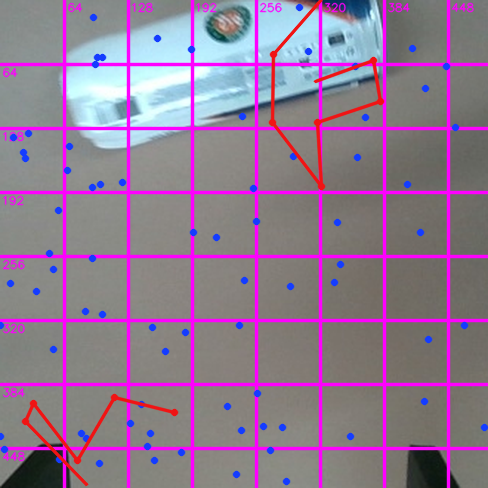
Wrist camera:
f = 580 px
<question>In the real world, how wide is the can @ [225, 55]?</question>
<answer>6.8 centimetres</answer>
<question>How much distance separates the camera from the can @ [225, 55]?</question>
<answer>35.9 centimetres</answer>
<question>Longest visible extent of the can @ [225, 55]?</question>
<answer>20.9 centimetres</answer>
